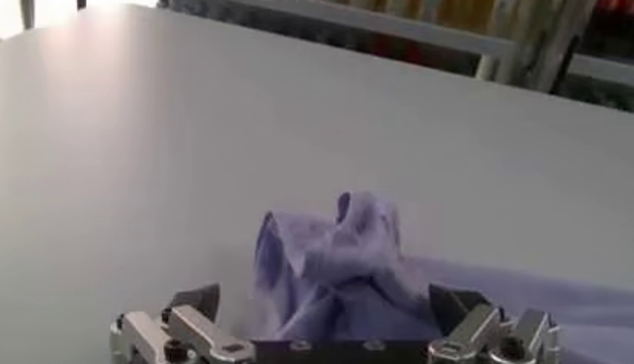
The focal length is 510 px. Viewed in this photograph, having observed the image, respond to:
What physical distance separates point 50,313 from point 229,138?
0.627 ft

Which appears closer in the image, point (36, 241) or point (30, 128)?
point (36, 241)

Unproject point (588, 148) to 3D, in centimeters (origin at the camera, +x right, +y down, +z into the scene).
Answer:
(25.5, -3.1, 48.8)

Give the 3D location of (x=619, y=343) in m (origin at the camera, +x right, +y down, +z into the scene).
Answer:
(0.149, 0.079, 0.257)

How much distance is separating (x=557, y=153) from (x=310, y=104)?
0.228 metres

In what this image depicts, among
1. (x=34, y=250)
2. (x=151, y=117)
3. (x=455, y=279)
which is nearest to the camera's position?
(x=34, y=250)

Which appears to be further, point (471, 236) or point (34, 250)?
point (471, 236)

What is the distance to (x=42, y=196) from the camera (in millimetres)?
292

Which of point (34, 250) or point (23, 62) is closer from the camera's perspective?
point (34, 250)

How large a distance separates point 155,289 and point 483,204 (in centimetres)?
23.7

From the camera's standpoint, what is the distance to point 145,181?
32.3 cm

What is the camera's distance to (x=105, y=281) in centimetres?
25.0

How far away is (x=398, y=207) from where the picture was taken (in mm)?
348

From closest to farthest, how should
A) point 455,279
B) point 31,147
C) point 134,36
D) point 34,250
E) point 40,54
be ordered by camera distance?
1. point 34,250
2. point 455,279
3. point 31,147
4. point 40,54
5. point 134,36

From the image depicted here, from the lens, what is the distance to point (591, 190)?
42.1 cm

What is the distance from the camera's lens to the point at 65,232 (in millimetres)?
272

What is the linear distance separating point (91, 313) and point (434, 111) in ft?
1.199

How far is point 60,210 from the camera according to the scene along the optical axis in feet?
0.939

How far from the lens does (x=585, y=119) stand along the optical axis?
55.2 centimetres

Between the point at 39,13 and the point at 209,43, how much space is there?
168.6 cm

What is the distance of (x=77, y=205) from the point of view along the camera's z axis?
29.1cm

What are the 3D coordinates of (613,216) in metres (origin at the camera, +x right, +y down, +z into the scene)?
(0.223, 0.026, 0.391)

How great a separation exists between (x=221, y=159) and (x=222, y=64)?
0.585 ft
